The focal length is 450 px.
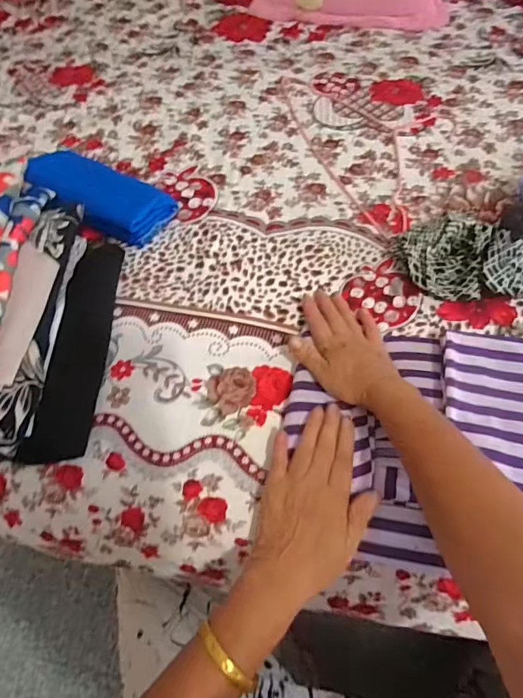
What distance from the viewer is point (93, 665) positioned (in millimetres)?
803

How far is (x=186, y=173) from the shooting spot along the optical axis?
2.093ft

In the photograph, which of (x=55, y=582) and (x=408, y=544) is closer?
(x=408, y=544)

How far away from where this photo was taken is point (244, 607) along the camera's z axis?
0.36 metres

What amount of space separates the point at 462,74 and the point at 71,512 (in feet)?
2.71

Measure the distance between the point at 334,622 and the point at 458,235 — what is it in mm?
685

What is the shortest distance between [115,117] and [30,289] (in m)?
0.41

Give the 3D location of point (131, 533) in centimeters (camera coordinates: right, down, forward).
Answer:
(-12.4, 17.5, 44.0)

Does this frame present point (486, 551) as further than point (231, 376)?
No

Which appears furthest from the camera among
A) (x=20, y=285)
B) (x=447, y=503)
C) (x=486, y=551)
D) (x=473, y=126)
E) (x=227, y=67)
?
(x=227, y=67)

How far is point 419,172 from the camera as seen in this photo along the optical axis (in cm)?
61.1

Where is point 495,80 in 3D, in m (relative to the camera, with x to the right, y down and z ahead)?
(0.371, -0.427, 0.685)

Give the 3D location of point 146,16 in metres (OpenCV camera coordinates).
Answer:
(-0.226, -0.651, 0.845)

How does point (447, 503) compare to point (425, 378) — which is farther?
point (425, 378)

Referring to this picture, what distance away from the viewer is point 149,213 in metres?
0.57

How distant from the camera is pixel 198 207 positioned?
0.60m

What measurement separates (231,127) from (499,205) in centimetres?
40.1

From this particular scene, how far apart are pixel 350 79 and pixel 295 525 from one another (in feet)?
2.26

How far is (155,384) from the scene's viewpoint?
0.48 meters

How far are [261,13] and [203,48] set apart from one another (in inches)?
5.94

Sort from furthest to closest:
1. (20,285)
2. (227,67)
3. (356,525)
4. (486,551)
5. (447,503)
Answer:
(227,67), (20,285), (356,525), (447,503), (486,551)

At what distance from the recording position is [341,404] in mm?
447

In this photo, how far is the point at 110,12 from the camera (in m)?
0.86
